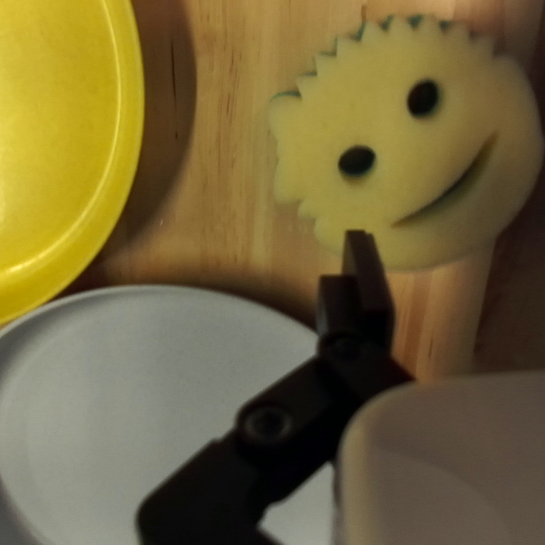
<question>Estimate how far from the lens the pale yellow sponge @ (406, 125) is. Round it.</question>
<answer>Around 20 centimeters.</answer>
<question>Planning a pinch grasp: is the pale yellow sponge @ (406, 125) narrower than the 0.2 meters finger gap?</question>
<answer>yes</answer>
